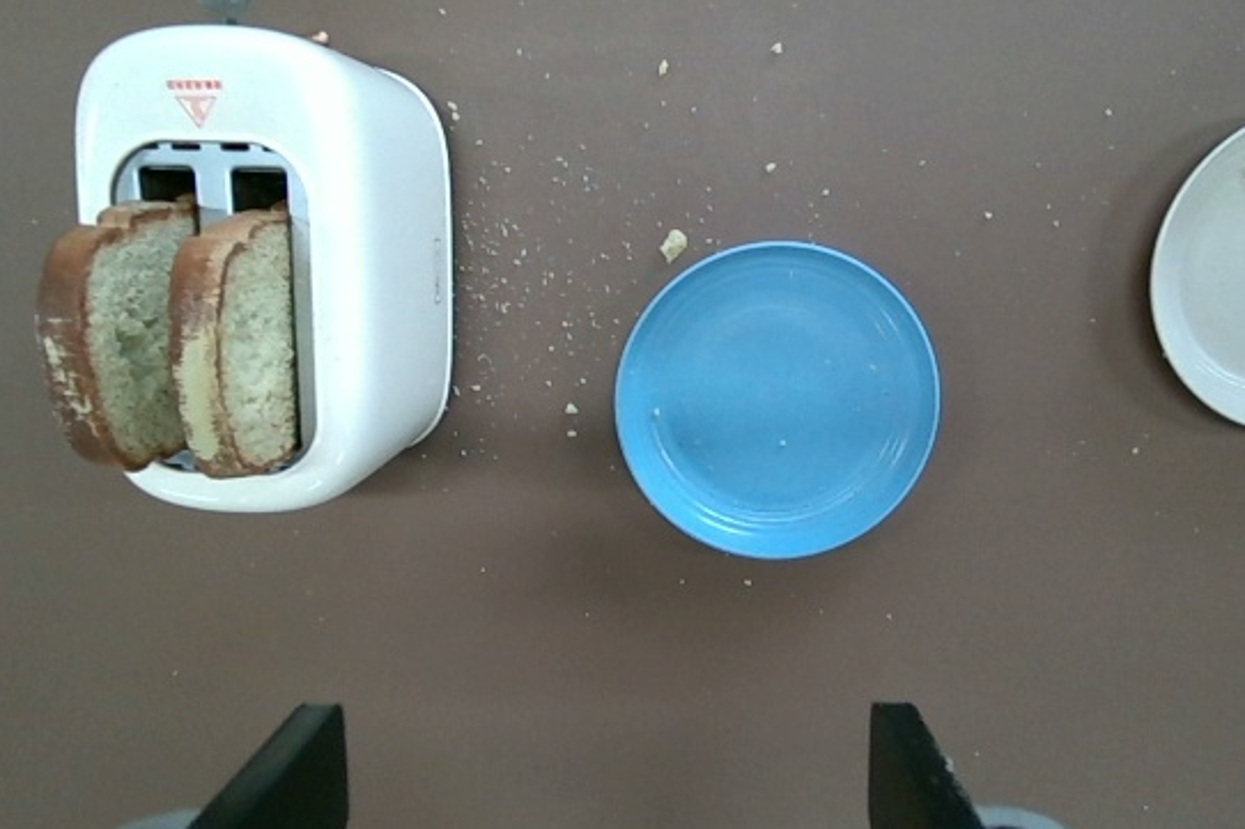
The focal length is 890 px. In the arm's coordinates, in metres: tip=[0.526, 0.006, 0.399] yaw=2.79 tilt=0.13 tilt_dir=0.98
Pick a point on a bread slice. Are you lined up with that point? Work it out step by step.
Bread slice: at (104, 274)
Going straight down, the gripper lands at: (669, 352)
Gap right in the image ≈ -0.211 m
Gap up in the image ≈ 0.068 m
Image right, in the arm's axes = (cos(yaw), sin(yaw)) = (cos(2.79), sin(2.79)) = (-0.939, 0.344)
Image up, in the arm's axes = (-sin(yaw), cos(yaw)) = (-0.344, -0.939)
Move = gap right × image right + gap up × image up = -0.211 × (-0.939, 0.344) + 0.068 × (-0.344, -0.939) = (0.175, -0.136) m
Target = tip + move = (0.526, 0.006) + (0.175, -0.136) = (0.701, -0.130) m
Distance to move = √(0.175² + (-0.136)²) = 0.222 m
Lined up (within 0.02 m)? 0.222 ≥ 0.02, so no
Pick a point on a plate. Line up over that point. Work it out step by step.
Plate: at (779, 377)
Going straight down, the gripper lands at: (669, 352)
Gap right in the image ≈ 0.068 m
Gap up in the image ≈ -0.018 m
Image right, in the arm's axes = (cos(yaw), sin(yaw)) = (cos(2.79), sin(2.79)) = (-0.939, 0.344)
Image up, in the arm's axes = (-sin(yaw), cos(yaw)) = (-0.344, -0.939)
Move = gap right × image right + gap up × image up = 0.068 × (-0.939, 0.344) + (-0.018) × (-0.344, -0.939) = (-0.058, 0.040) m
Target = tip + move = (0.526, 0.006) + (-0.058, 0.040) = (0.468, 0.046) m
Distance to move = √((-0.058)² + 0.040²) = 0.070 m
Lined up already (within 0.02 m)? 0.070 ≥ 0.02, so no
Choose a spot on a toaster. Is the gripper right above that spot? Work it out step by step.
Toaster: at (237, 118)
Going straight down, the gripper lands at: (669, 352)
Gap right in the image ≈ -0.181 m
Gap up in the image ≈ 0.131 m
Image right, in the arm's axes = (cos(yaw), sin(yaw)) = (cos(2.79), sin(2.79)) = (-0.939, 0.344)
Image up, in the arm's axes = (-sin(yaw), cos(yaw)) = (-0.344, -0.939)
Move = gap right × image right + gap up × image up = -0.181 × (-0.939, 0.344) + 0.131 × (-0.344, -0.939) = (0.125, -0.185) m
Target = tip + move = (0.526, 0.006) + (0.125, -0.185) = (0.651, -0.179) m
Distance to move = √(0.125² + (-0.185)²) = 0.223 m
Lined up (within 0.02 m)? 0.223 ≥ 0.02, so no
